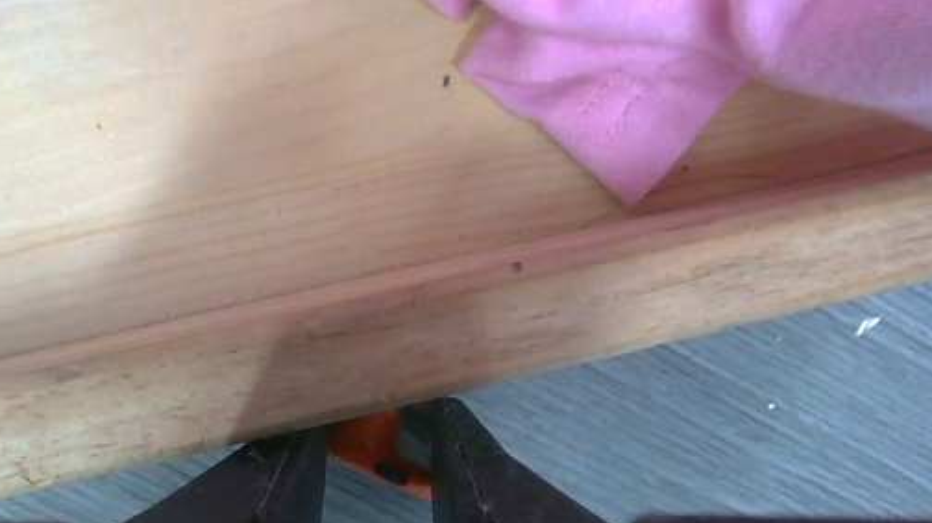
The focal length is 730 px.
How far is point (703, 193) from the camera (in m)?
0.15
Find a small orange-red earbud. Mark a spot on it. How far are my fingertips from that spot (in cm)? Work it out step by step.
Where the fingertips would meet: pixel (374, 408), depth ≈ 14.9 cm
Small orange-red earbud: pixel (368, 440), depth ≈ 14.1 cm
Ahead = object depth − fingertip depth = 14.1 − 14.9 = -0.8 cm
Right of the fingertips ≈ -0.1 cm
Down from the fingertips ≈ 0.5 cm
Straight-line distance = √(ahead² + right² + down²) = √((-0.8)² + (-0.1)² + 0.5²) = 0.9 cm
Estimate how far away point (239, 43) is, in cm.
13.7
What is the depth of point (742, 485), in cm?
16.1
